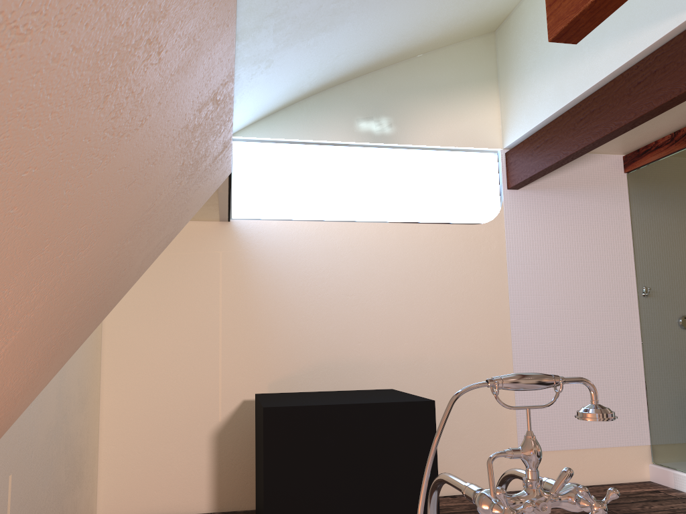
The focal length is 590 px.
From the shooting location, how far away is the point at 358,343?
4124 millimetres

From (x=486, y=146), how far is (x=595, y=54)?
1186mm

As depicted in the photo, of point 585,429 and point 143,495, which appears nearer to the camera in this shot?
point 143,495

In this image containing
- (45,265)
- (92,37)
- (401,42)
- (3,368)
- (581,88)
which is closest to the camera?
(92,37)

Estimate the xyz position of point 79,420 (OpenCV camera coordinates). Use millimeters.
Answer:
(-1443, 767, 3249)

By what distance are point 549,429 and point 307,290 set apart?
2.04m

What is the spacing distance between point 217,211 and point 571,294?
2.67 m

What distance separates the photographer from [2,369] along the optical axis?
1072 mm

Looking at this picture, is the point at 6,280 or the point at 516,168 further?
the point at 516,168

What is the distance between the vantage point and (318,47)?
357 cm

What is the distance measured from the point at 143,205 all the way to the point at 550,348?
12.6 feet

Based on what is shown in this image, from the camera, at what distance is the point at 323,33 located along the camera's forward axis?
3412mm

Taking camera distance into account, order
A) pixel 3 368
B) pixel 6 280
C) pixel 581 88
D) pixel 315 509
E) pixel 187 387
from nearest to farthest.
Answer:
pixel 6 280
pixel 3 368
pixel 315 509
pixel 581 88
pixel 187 387

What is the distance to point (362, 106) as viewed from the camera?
173 inches

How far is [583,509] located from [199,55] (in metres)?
0.96

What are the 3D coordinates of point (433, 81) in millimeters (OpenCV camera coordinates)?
(689, -1522, 4542)

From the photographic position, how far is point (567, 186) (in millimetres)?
4602

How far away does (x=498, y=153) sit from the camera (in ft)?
15.0

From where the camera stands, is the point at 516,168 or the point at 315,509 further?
the point at 516,168

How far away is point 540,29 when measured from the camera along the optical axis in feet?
13.3

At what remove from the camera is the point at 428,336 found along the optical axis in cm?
423

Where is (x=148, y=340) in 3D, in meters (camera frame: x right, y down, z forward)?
(-1.27, 0.39, 3.86)

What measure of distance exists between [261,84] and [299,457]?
86.7 inches
